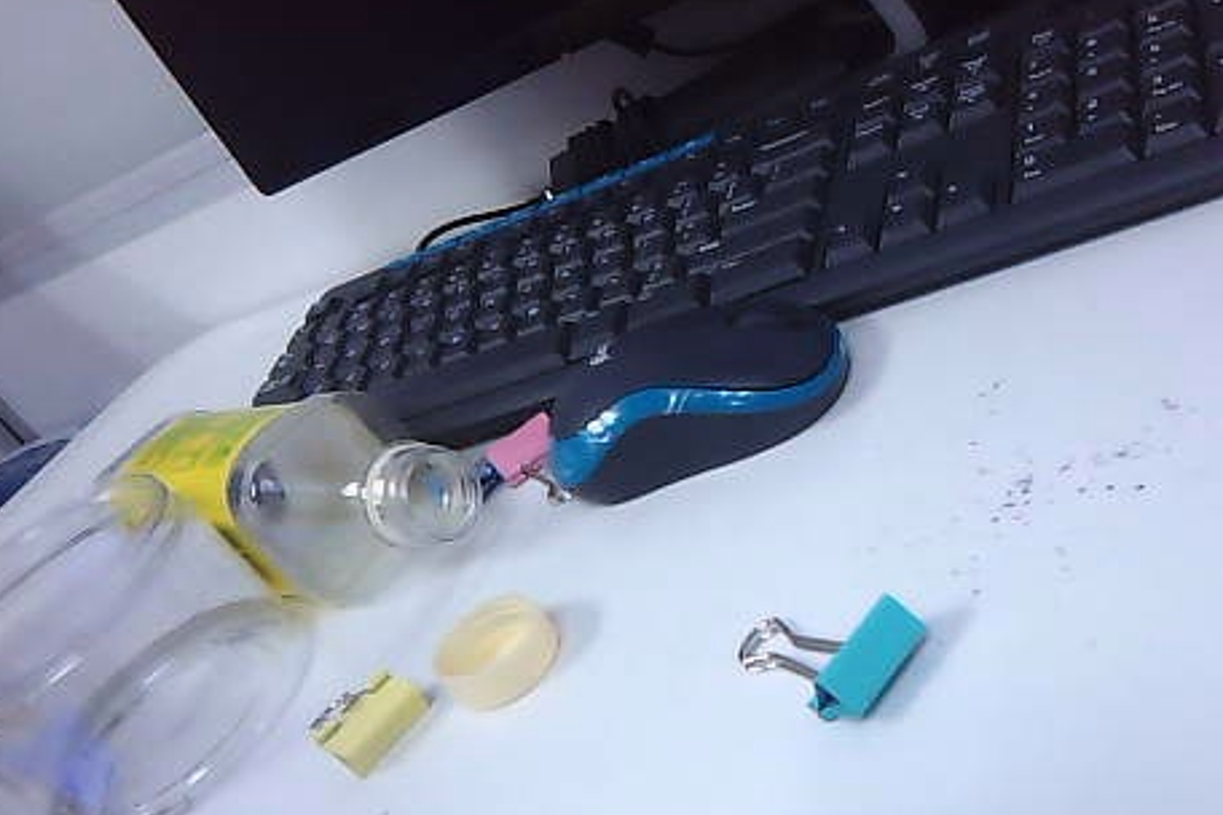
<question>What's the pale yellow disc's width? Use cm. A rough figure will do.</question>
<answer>3cm</answer>
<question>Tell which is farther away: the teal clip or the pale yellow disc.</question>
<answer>the pale yellow disc</answer>
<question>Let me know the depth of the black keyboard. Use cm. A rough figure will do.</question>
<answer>43cm</answer>
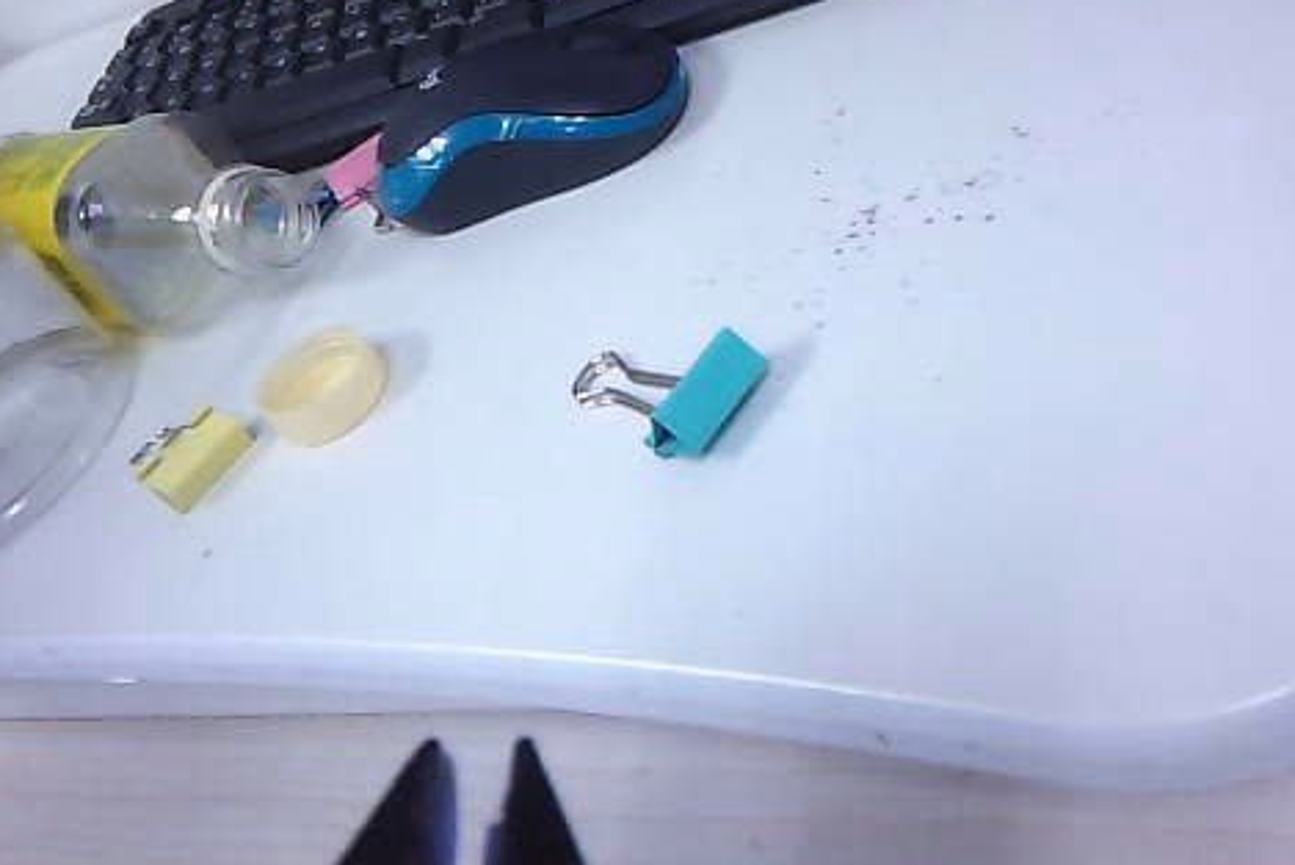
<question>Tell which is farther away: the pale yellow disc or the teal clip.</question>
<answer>the pale yellow disc</answer>
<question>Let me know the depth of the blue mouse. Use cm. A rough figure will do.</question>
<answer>34cm</answer>
